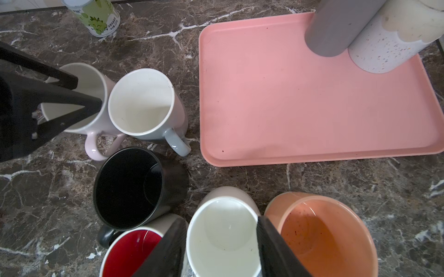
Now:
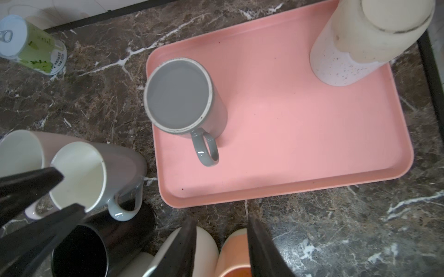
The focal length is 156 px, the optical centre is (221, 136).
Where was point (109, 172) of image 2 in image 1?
[176, 100]
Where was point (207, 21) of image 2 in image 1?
[256, 11]
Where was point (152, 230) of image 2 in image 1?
[186, 190]
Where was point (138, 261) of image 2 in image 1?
[171, 217]
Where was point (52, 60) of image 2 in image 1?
[107, 22]
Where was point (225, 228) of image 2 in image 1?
[265, 194]
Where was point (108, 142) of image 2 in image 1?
hidden
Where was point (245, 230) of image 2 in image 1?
[290, 192]
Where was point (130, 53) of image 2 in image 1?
[182, 28]
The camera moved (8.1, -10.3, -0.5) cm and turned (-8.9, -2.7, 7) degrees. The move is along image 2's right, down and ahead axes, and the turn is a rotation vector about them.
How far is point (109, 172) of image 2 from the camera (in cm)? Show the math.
Match in image 1: (176, 100)
Lens distortion: small
Without the rotation = (176, 100) rotated by (8.9, 2.7, -7) degrees = (176, 80)
Parallax in y = 80 - 172 = -92 px
Pixels from centre = 80 - 136 = -56 px
Depth = (focal length * move down - pixels from centre * move ahead) / parallax = (156 * (-10.3) - (-56) * (-0.5)) / (-92) = (-1606.8 - 28) / (-92) = -1634.8 / (-92) = 17.8 cm
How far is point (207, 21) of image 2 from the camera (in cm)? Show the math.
Match in image 1: (256, 11)
Lens distortion: small, but non-square pixels can throw off triangulation
Depth: about 28.9 cm
